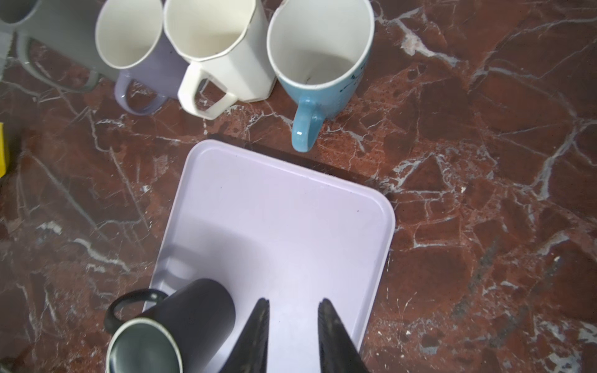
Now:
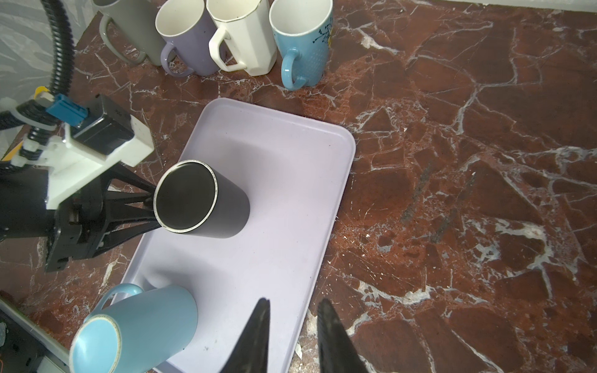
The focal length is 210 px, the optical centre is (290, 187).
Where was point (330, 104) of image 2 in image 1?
[356, 148]
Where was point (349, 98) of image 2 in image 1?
[384, 138]
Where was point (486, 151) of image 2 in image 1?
[578, 227]
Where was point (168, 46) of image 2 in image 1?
[123, 79]
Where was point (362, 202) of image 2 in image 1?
[401, 290]
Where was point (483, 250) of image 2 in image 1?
[559, 362]
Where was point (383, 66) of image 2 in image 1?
[434, 86]
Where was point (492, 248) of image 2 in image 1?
[571, 360]
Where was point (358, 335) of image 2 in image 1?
out of view
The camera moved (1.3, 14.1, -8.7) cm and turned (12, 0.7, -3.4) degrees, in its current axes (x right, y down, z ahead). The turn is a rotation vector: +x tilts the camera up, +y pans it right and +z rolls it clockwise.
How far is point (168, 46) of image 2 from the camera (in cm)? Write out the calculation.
In image 1: (123, 79)
Lens distortion: small, but non-square pixels can throw off triangulation
Depth by eye: about 33.9 cm
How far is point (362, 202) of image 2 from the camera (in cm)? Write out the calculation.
In image 1: (401, 290)
Lens distortion: small, but non-square pixels can throw off triangulation
Depth by eye: about 29.5 cm
